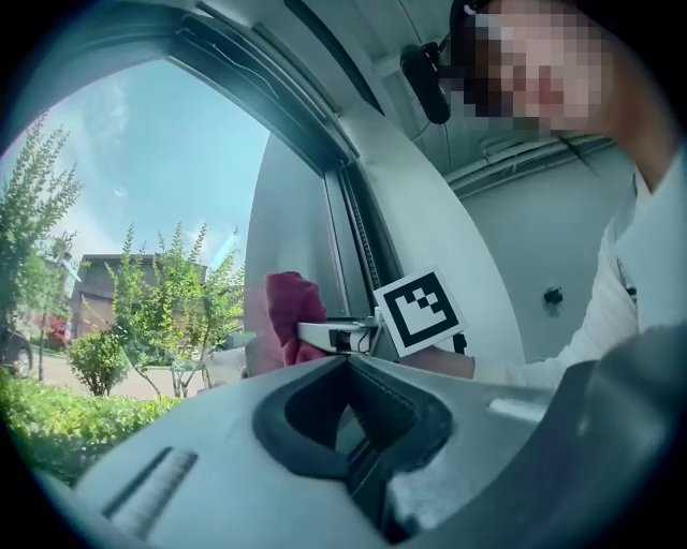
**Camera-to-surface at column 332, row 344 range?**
6.7in

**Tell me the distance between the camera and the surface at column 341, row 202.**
18.7in

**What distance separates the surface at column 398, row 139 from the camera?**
20.0in

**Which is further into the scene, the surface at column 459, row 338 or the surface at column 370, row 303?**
the surface at column 370, row 303

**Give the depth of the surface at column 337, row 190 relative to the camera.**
19.7in

